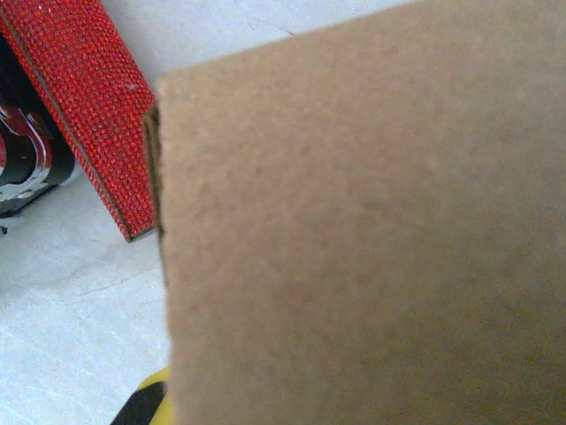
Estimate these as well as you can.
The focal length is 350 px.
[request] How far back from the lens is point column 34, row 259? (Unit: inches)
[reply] 6.9 inches.
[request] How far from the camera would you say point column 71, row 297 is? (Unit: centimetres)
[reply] 17.6 centimetres.
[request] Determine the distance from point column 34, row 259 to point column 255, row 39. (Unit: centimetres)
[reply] 15.5 centimetres.
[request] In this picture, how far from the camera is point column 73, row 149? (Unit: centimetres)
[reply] 13.3 centimetres.
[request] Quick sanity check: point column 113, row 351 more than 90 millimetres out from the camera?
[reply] Yep.
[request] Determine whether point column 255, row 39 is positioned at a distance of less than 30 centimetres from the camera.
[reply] Yep.
